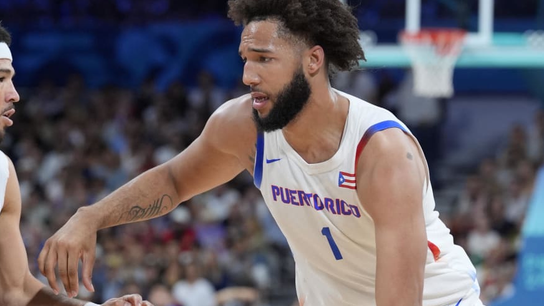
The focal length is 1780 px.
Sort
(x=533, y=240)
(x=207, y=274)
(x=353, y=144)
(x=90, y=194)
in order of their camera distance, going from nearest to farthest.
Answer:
(x=353, y=144), (x=533, y=240), (x=207, y=274), (x=90, y=194)

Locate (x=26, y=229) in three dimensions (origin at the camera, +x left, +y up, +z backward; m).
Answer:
(3.49, -1.08, -25.24)

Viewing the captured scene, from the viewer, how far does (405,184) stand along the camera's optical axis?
6.68 meters

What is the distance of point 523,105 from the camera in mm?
30814

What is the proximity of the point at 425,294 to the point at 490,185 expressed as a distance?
16.3m

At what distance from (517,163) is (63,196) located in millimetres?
6790

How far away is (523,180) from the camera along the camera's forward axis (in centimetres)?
2315

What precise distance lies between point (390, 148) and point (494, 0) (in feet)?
37.2

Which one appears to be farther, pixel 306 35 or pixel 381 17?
pixel 381 17

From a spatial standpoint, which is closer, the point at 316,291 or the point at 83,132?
the point at 316,291

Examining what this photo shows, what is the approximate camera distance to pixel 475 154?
29.2 m

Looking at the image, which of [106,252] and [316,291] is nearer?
[316,291]

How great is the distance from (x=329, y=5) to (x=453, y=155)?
72.3 feet

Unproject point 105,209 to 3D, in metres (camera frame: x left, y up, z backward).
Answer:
(0.71, -0.24, -7.55)

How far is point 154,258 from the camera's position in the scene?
2250 cm

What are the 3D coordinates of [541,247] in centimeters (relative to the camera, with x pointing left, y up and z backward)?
(-269, -94, -1777)

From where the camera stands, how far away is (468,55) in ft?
58.1

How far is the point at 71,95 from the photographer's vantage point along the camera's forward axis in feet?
102

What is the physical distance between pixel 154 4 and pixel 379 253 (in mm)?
25985

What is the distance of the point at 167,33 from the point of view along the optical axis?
30.8 metres

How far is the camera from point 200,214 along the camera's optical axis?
25.0 m

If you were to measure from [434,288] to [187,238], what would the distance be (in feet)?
54.8

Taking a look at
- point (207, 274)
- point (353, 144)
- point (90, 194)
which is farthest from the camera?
point (90, 194)
